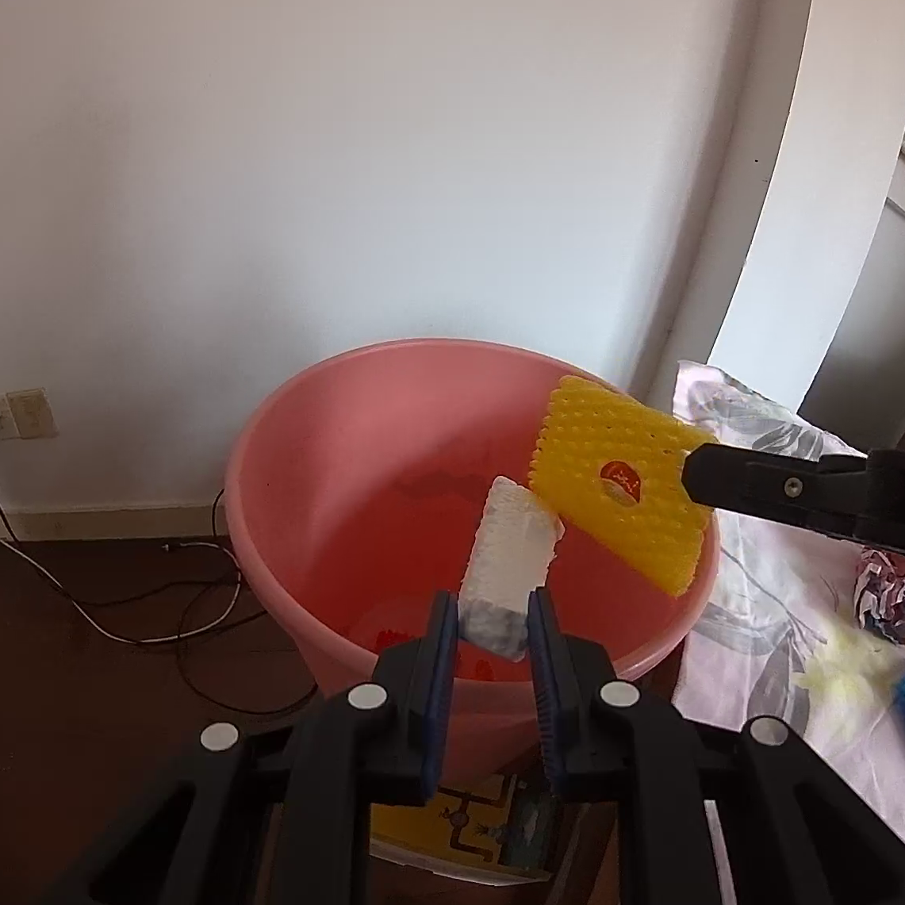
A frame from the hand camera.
> compared to the pink bin @ x=359, y=475, is the white foam chunk farther from or closer to the camera? Return JSON.
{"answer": "closer"}
> Check this for me: is the white foam chunk wider than 38mm? Return JSON.
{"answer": false}
> In terms of the image's left and right, which way does the white foam chunk go to reach the pink bin @ x=359, y=475? Return JSON.
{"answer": "left"}
